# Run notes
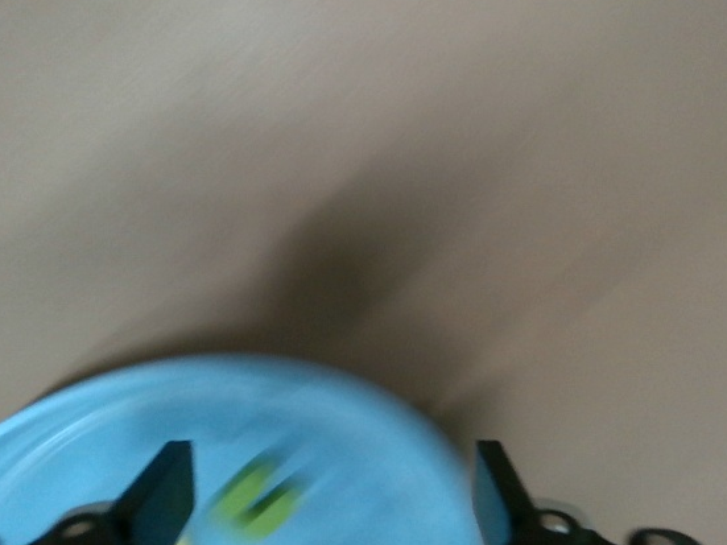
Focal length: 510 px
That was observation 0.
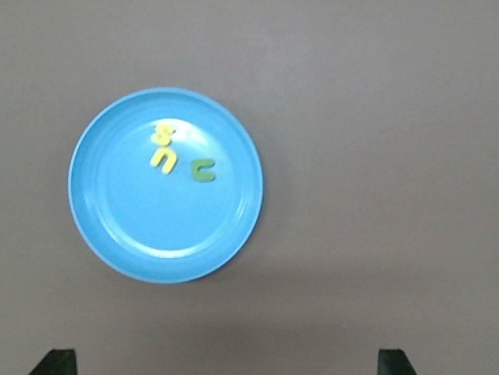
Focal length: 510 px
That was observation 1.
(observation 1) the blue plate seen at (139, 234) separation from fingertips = 388 millimetres
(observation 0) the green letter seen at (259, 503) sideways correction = 29 millimetres left
